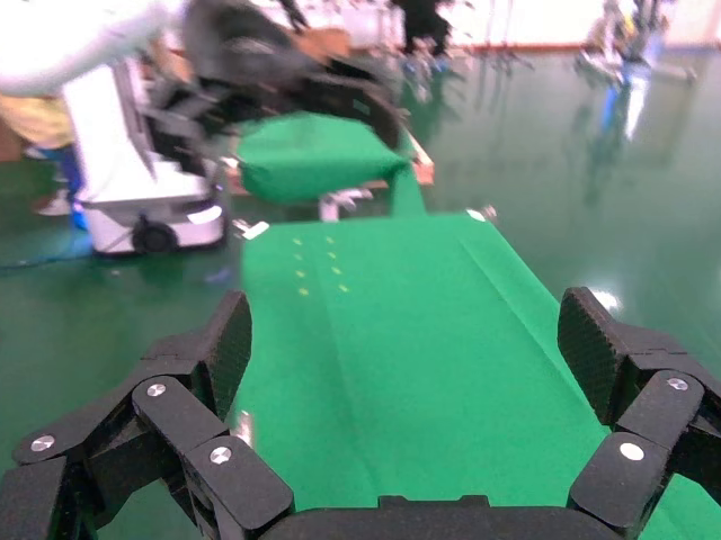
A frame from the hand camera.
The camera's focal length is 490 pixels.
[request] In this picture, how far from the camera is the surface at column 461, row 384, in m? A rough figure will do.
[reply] 0.68 m
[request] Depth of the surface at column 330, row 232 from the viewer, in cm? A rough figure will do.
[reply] 105 cm
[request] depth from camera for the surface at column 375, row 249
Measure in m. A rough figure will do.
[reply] 0.98 m
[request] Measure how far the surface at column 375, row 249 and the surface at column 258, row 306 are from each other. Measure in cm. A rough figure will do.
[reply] 27 cm
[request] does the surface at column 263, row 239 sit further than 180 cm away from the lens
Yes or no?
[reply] No
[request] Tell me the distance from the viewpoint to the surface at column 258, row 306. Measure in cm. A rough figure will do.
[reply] 85 cm
